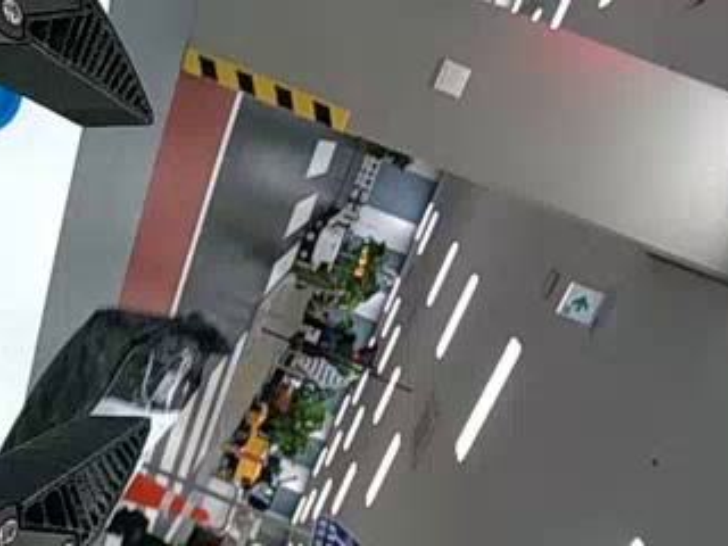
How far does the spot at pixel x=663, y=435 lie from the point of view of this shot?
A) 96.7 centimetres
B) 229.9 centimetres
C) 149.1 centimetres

B

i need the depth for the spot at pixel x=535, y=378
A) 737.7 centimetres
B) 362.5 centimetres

B

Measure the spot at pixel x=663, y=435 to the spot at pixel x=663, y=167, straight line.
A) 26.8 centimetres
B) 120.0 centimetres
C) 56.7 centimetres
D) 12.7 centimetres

B

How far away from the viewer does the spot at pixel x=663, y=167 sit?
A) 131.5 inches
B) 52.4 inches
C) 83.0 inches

C

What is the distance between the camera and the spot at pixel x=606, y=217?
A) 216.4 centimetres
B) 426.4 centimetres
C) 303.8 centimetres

A

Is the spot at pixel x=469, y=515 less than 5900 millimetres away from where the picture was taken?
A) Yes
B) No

A

